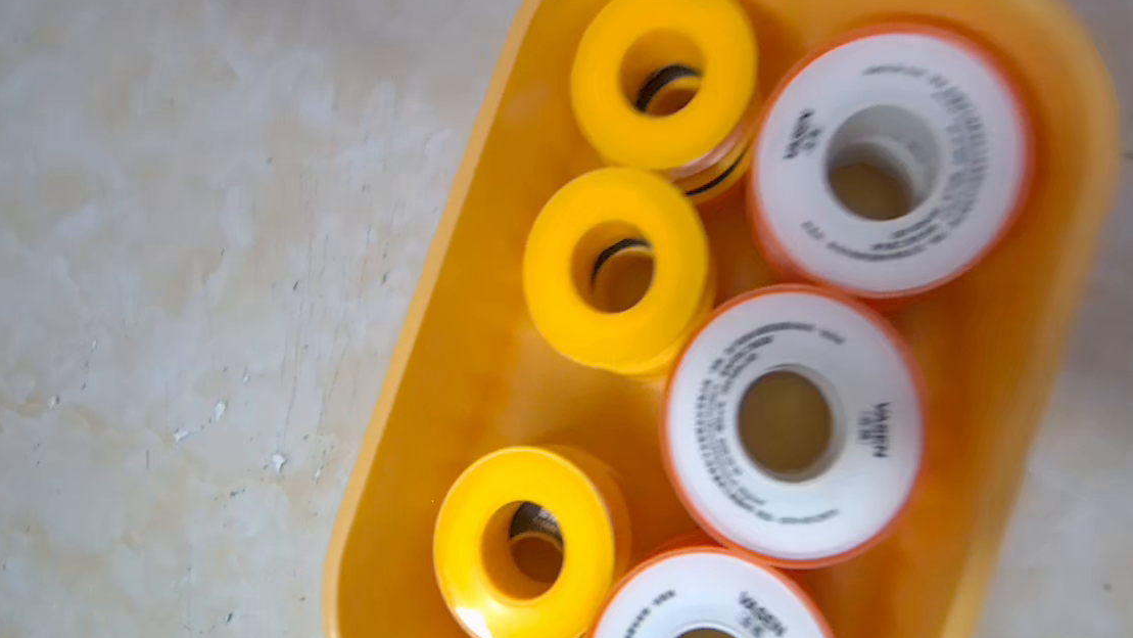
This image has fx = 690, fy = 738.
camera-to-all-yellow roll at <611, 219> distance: 215 mm
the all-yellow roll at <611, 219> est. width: 61 mm
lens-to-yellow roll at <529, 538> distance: 230 mm
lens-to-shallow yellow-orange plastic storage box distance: 241 mm
